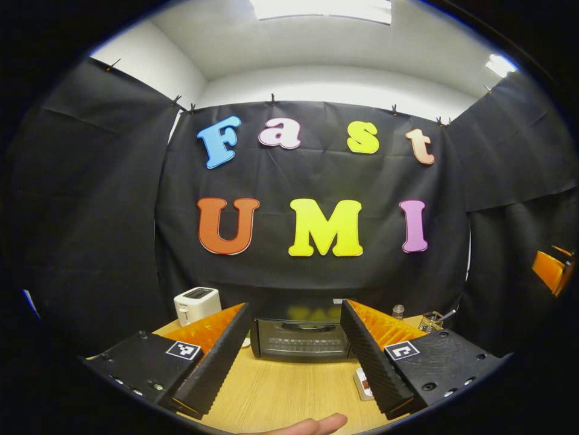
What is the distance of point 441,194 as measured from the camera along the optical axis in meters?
0.79

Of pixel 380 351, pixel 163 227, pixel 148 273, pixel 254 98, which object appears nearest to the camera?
pixel 380 351

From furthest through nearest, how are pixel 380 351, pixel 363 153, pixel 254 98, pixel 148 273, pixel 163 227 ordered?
pixel 254 98 > pixel 363 153 > pixel 163 227 > pixel 148 273 > pixel 380 351

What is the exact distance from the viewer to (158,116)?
28.38 inches

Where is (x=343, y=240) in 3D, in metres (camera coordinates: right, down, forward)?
(0.234, 0.114, 0.808)

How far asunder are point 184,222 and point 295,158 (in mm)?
641

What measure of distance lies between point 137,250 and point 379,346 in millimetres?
913

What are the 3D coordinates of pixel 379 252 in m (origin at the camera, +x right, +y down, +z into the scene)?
(0.395, 0.177, 0.773)

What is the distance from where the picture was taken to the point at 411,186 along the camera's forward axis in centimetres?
83.8

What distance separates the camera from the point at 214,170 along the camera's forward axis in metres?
0.90

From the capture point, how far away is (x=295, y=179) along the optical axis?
2.939 ft

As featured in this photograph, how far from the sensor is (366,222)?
824 millimetres

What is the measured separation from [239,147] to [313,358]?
106.9cm

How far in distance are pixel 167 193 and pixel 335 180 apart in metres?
0.82

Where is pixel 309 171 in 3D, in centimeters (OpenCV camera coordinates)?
(9.3, -25.4, 90.6)

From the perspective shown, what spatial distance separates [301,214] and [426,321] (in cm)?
72.1

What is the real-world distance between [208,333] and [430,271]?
3.324ft

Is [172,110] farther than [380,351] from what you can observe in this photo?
Yes

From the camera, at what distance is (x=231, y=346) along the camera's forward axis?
0.09 meters

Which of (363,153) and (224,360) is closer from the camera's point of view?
(224,360)

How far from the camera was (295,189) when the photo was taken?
884 mm

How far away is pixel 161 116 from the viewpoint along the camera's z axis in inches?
29.26

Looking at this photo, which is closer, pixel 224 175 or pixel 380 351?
pixel 380 351
